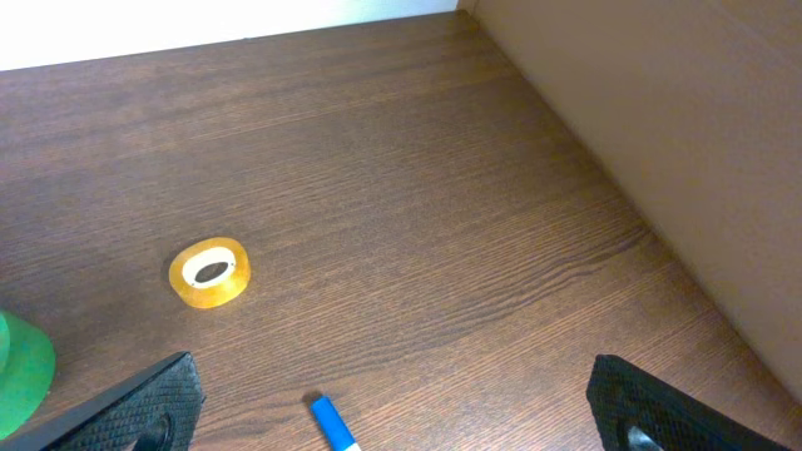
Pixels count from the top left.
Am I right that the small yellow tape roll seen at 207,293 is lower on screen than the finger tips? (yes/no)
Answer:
no
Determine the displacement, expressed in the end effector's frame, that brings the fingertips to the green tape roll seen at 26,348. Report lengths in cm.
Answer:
left 23.8, then down 10.9, then forward 12.8
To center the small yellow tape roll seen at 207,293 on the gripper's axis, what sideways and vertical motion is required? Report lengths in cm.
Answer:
left 14.7, then down 10.7
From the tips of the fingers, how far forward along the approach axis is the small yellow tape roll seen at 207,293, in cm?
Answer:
18.8
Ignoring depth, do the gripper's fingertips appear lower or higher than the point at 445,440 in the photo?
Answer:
higher
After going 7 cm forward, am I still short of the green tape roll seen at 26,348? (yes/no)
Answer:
yes
